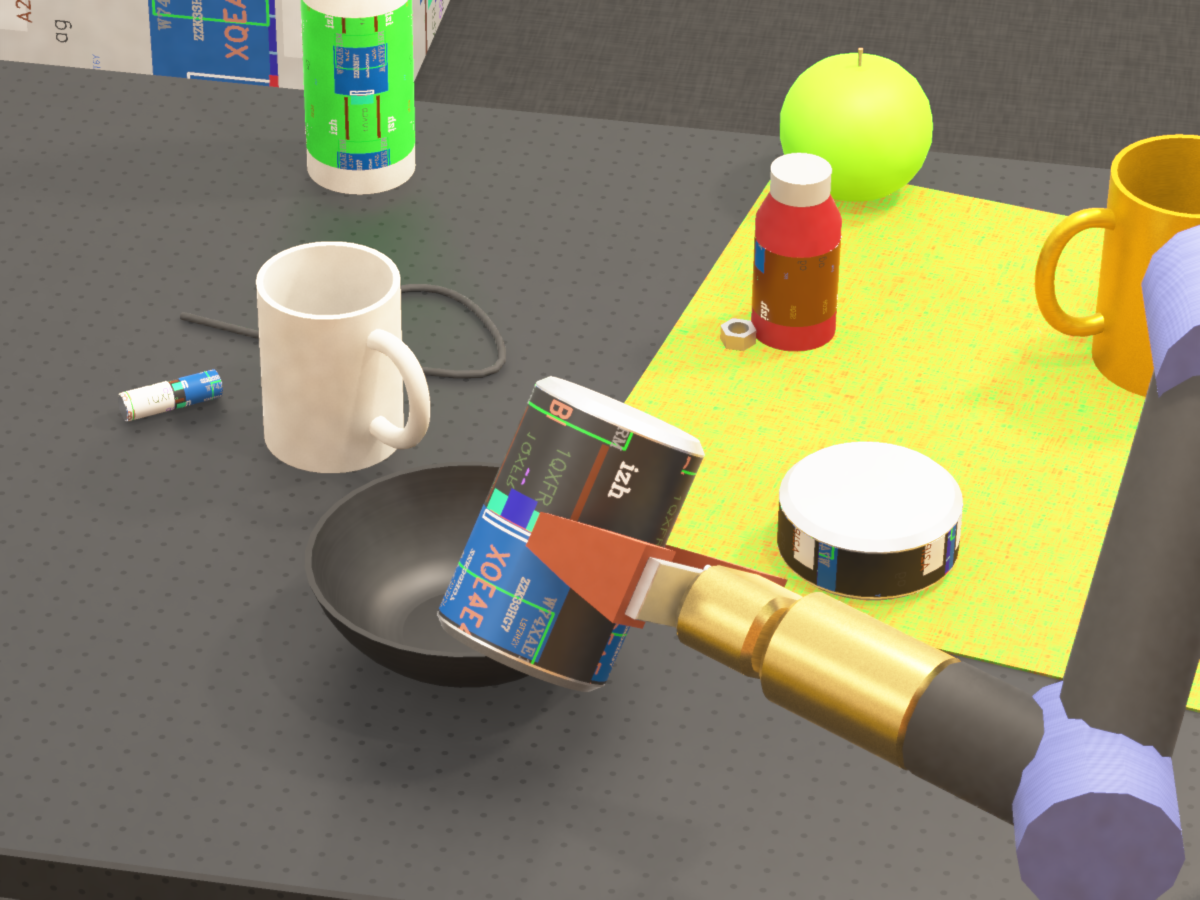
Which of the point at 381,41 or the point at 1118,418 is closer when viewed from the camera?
the point at 1118,418

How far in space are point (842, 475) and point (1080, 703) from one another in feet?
1.22

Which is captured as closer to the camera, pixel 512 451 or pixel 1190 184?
pixel 512 451

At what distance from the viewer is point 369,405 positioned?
1.75m

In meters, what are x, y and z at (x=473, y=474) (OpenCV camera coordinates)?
(-0.058, 0.011, 1.689)

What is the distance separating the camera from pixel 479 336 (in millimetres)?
1859

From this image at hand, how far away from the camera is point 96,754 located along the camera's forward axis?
158.8cm

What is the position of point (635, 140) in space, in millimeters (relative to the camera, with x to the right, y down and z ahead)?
(20, -171, 2021)

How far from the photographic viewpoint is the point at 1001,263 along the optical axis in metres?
1.92

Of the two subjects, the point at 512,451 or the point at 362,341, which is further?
the point at 362,341

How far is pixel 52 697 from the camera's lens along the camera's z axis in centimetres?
162.0

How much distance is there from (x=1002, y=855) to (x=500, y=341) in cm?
44.0

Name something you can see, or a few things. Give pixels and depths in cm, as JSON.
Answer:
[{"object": "bottle", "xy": [796, 256], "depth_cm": 181.6}, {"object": "can", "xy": [869, 521], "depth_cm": 167.2}]

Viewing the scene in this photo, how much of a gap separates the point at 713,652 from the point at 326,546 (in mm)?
295

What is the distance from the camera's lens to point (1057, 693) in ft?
4.46

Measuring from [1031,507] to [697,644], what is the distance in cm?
37.3

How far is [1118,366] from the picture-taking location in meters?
1.82

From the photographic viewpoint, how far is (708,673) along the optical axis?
5.376 ft
